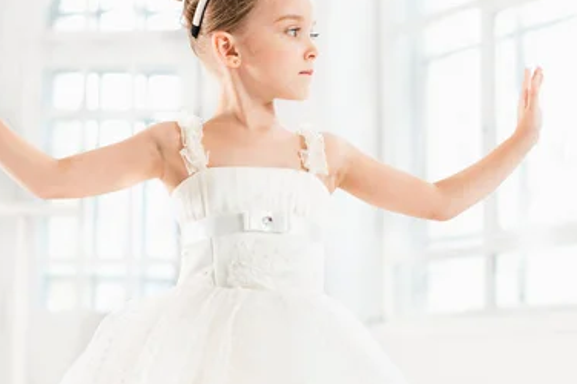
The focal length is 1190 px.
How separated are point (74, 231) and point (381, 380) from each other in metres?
2.59

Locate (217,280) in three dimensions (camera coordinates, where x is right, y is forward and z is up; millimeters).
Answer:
(-107, 1777, -132)

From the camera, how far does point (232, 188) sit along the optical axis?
1.79 metres

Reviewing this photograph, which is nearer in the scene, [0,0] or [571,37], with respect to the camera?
[571,37]

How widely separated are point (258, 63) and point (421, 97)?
1897 mm

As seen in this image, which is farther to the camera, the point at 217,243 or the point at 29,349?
the point at 29,349

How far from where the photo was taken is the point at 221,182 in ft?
5.87

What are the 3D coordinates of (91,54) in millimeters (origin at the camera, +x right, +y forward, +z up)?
(-670, 4079, 467)

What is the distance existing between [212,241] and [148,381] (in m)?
0.27

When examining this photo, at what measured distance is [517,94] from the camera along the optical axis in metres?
3.25

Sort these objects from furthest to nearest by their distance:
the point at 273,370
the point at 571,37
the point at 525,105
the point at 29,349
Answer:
the point at 29,349 > the point at 571,37 > the point at 525,105 > the point at 273,370

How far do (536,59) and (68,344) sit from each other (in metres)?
1.80

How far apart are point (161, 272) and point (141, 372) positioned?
243cm

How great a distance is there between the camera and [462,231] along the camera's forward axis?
344 centimetres

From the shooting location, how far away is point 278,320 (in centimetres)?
169

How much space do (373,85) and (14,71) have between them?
1232 millimetres

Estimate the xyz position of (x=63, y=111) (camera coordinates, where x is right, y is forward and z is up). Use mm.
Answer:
(-771, 4114, 276)

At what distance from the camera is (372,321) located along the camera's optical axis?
358 cm

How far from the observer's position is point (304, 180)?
1.83 meters

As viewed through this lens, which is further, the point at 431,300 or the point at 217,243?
the point at 431,300

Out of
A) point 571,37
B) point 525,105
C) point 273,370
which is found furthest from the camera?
point 571,37

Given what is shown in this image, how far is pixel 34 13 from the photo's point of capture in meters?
4.10

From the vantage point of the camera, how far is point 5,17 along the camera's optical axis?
4.08 metres
